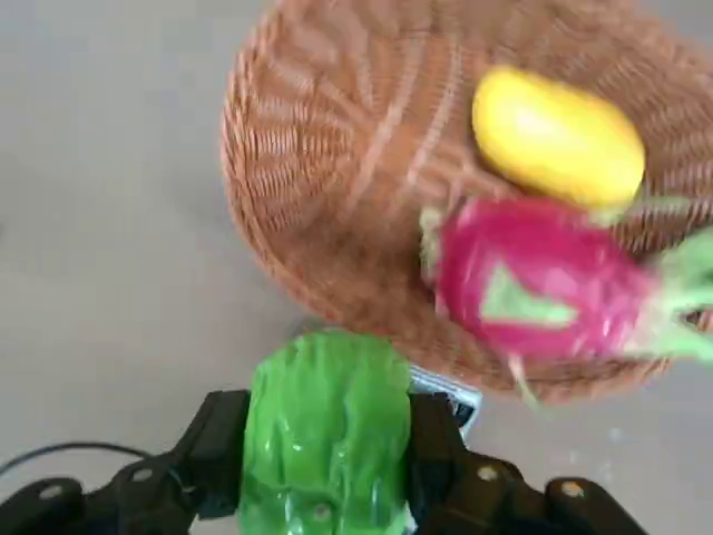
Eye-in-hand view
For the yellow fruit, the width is 6.3 centimetres.
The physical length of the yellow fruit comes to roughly 11.1 centimetres.
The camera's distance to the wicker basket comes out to 31.5 centimetres.
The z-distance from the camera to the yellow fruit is 25.6 centimetres.
